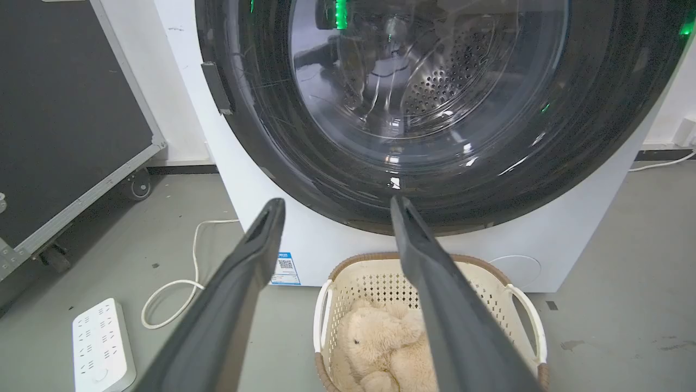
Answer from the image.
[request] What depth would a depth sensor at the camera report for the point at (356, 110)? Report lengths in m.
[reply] Somewhere near 0.385 m.
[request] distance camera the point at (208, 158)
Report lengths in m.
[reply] The camera is 1.115 m from the point at (208, 158).
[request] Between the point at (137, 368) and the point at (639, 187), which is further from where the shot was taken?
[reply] Farther: the point at (639, 187)
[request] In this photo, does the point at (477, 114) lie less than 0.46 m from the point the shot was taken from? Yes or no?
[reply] Yes.
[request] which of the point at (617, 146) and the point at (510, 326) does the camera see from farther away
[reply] The point at (510, 326), I'd say.
